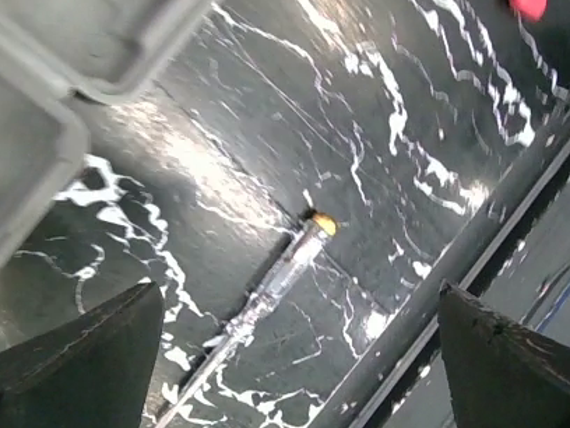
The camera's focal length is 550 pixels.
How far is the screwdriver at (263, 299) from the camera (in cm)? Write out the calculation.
True span ≈ 13.1 cm
Edge pixels: (164, 427), (328, 217)
Span in the image = √((328 − 164)² + (427 − 217)²) = 266 px
Depth = focal length × true span / span in the image = 550 × 13.1 / 266 = 27.1 cm
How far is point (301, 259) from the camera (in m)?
0.267
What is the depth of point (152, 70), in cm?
20.7
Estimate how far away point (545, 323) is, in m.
0.367
